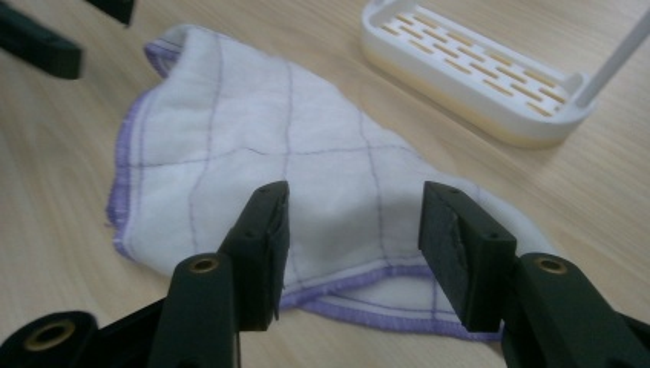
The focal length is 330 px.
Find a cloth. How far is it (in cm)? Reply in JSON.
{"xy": [262, 154], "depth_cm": 17.3}
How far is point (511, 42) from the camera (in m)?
0.263
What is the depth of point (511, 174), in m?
0.200
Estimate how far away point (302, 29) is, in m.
0.278
